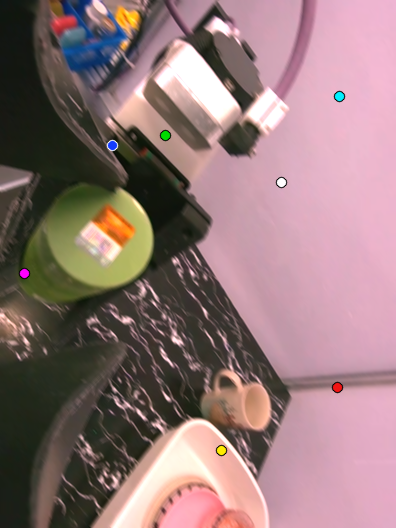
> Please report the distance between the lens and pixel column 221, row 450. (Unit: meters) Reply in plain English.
The range from the camera to pixel column 221, row 450 is 0.644m.
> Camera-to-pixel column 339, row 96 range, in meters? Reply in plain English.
From the lens, pixel column 339, row 96 is about 0.608m away.
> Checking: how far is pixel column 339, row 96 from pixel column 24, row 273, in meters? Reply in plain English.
Going straight from pixel column 339, row 96 to pixel column 24, row 273 covers 0.661m.
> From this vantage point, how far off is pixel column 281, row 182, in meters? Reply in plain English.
Measured from the camera, pixel column 281, row 182 is 0.759m away.
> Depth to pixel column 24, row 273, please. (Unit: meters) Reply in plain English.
Pixel column 24, row 273 appears at a camera distance of 0.165m.
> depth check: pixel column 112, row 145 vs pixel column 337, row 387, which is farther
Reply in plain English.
Comparing pixel column 112, row 145 with pixel column 337, row 387, the object at greater depth is pixel column 337, row 387.
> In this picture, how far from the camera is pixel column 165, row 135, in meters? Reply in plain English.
From the viewpoint of this photo, pixel column 165, row 135 is 0.191m away.
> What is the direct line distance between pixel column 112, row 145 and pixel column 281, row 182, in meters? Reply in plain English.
The straight-line distance between pixel column 112, row 145 and pixel column 281, row 182 is 0.721m.
